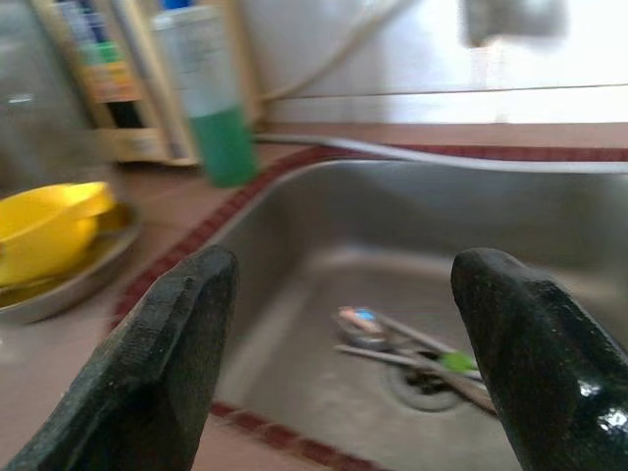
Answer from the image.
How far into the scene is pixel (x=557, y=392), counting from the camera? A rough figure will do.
around 6 cm
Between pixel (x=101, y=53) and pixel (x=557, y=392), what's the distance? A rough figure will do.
around 48 cm
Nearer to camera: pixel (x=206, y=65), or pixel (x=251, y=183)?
pixel (x=206, y=65)
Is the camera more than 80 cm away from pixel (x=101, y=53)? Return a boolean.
false
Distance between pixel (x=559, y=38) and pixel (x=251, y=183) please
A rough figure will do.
around 34 cm
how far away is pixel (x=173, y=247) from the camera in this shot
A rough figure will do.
around 35 cm
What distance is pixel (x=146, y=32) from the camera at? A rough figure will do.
around 37 cm
